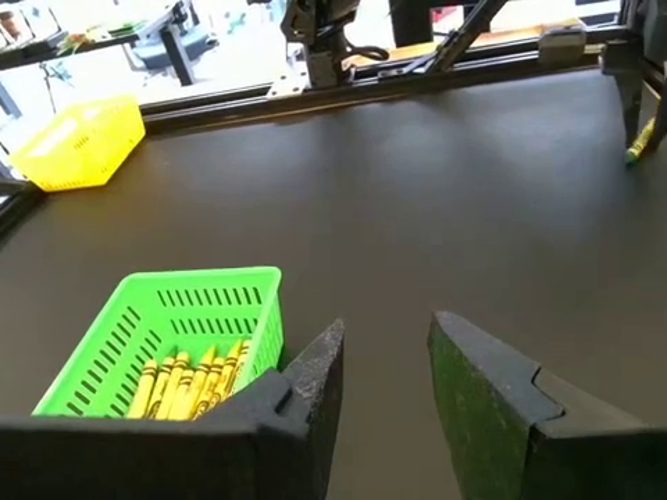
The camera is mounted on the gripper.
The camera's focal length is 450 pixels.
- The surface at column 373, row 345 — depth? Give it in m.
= 0.288
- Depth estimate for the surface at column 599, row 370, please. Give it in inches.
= 9.6
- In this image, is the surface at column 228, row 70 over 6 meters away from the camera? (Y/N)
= N.
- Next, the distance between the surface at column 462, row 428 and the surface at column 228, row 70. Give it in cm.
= 302.1
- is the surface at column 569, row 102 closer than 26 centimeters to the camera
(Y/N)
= N.
